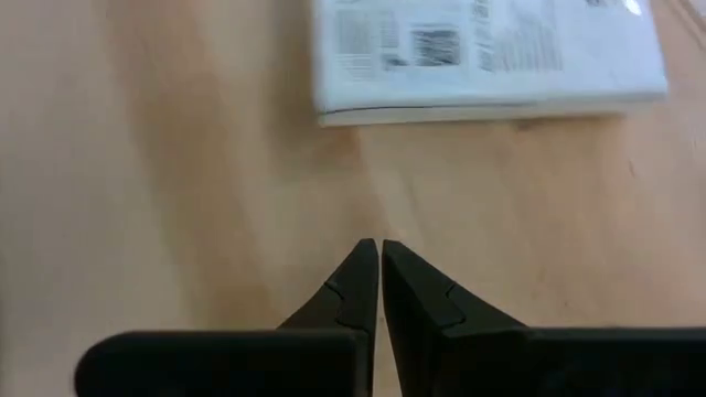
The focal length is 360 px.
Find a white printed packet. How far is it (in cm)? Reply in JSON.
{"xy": [423, 60], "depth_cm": 11.0}
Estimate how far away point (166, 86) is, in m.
0.137
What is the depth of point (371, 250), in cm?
9.6
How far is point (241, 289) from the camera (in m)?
0.123
